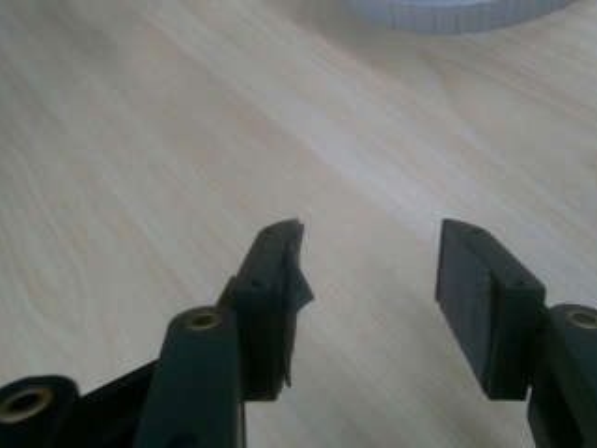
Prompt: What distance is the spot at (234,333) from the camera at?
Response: 2.6 in

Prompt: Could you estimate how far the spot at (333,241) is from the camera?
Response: 6.4 in

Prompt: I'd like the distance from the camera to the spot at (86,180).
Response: 8.7 in

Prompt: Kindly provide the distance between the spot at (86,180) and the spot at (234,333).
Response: 7.4 in

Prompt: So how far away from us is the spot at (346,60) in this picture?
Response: 7.8 in

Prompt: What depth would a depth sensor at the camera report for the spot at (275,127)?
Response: 7.7 in

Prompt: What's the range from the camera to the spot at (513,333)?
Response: 2.7 in

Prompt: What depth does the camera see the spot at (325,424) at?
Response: 5.5 in

